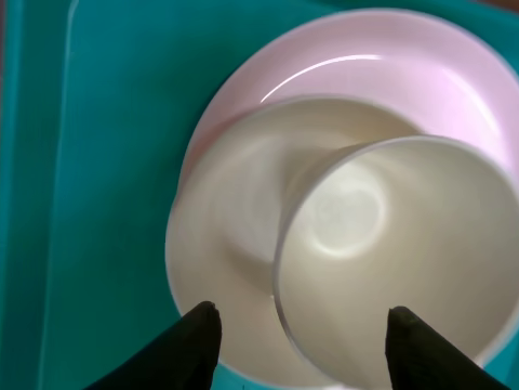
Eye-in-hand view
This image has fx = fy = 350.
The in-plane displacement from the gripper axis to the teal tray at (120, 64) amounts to 8cm to the left and 6cm up.
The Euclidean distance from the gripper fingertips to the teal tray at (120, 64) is 14cm.
